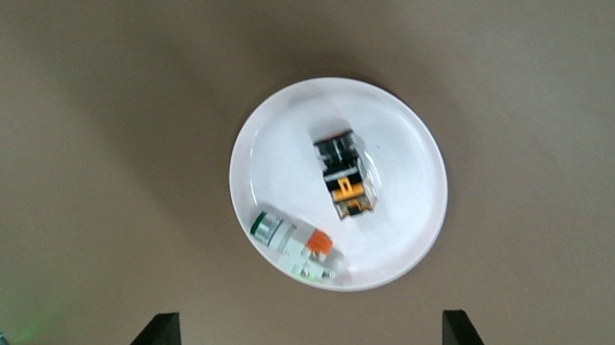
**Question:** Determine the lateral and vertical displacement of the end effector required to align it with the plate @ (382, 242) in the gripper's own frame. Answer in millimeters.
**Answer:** right 49, then down 40

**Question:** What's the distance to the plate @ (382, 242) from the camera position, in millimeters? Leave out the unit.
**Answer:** 389

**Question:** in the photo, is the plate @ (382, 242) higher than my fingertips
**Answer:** yes

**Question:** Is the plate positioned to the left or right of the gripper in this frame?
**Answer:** right

